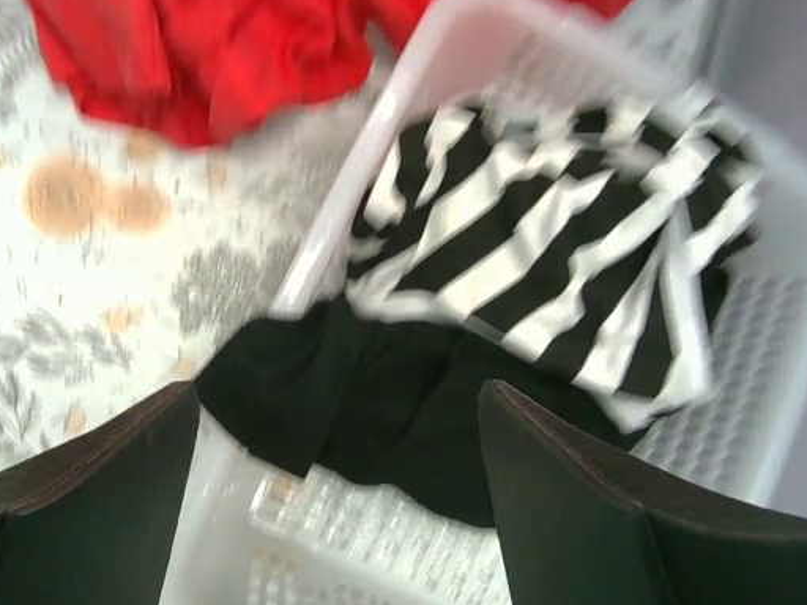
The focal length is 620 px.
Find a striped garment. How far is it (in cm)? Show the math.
Pixel: (557, 235)
Edges: (367, 192), (698, 275)
Apparent size = sqrt((698 - 367)^2 + (275 - 192)^2) = 341 px
Real size ≈ 15.9 cm
Distance = focal length * real size / apparent size = 620 * 15.9 / 341 = 28.9 cm
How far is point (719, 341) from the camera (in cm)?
36.0
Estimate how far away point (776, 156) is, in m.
0.316
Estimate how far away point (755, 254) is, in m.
0.356
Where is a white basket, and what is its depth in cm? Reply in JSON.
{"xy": [316, 582], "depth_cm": 35.4}
